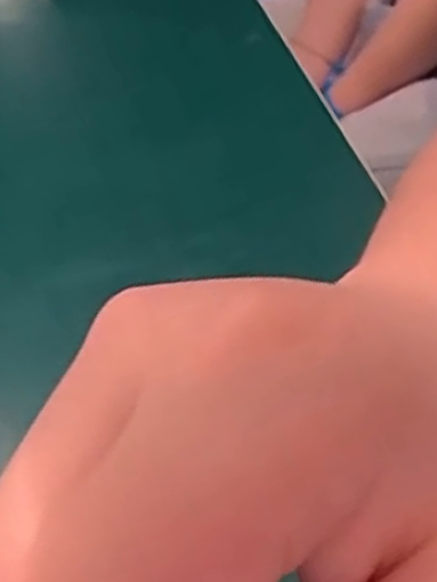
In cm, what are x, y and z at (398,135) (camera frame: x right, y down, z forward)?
(14.6, -12.5, 72.6)

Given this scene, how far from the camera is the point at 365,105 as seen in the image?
2.501ft

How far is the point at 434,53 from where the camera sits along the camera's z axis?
2.429 feet

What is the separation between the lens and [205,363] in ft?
0.295

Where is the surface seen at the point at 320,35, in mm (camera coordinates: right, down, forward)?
(98, -244, 875)

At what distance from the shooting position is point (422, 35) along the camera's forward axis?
0.729 m

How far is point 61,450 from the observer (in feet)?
0.320

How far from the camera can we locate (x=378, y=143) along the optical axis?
733 mm

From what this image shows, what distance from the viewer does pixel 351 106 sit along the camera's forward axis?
0.764 meters

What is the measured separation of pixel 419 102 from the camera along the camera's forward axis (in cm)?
73.2

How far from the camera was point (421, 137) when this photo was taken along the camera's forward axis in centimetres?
71.7

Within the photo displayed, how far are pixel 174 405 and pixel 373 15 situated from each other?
32.26 inches

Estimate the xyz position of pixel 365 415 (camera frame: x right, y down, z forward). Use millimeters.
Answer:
(15, 13, 90)
